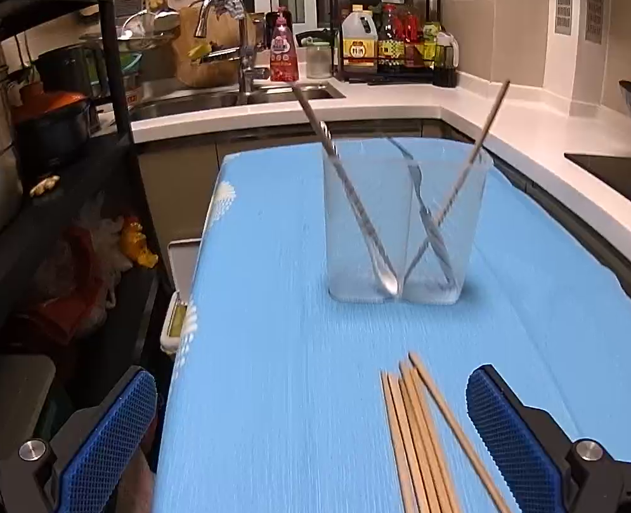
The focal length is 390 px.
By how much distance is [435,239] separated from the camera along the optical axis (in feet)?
1.19

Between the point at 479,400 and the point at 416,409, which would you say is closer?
the point at 479,400

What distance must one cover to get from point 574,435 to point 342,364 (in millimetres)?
213

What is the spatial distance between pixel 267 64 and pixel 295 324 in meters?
1.20

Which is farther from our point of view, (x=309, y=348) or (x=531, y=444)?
(x=309, y=348)

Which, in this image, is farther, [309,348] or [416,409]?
[309,348]

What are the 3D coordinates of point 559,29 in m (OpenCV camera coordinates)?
(0.753, -0.699, 0.877)

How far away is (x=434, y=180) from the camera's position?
33.0 cm

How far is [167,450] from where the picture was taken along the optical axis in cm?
25.5

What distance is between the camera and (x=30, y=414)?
1.402ft

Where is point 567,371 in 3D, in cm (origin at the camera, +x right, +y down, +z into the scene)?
(23.4, 10.6, 29.7)

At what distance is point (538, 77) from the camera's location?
3.352 ft

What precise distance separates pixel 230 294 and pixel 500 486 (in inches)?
12.56

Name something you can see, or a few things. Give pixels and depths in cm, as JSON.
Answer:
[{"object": "wooden chopsticks", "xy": [430, 491], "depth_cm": 22.2}]

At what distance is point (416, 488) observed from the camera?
22.5 centimetres

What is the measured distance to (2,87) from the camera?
0.40m

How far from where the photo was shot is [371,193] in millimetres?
340

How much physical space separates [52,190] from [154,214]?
17.32 inches
